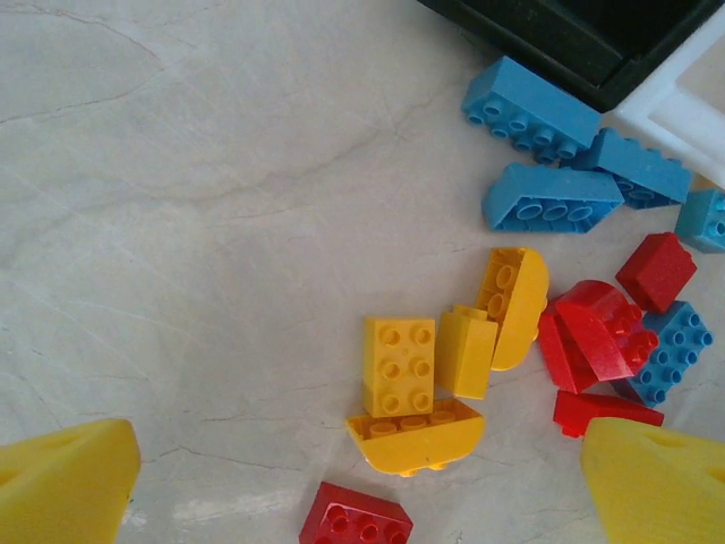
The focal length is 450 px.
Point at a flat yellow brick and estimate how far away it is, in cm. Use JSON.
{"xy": [399, 365], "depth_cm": 21.4}
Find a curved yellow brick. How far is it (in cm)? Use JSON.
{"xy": [416, 435], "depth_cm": 20.8}
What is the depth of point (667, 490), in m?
0.069
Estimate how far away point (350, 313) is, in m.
0.230
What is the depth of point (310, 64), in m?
0.220
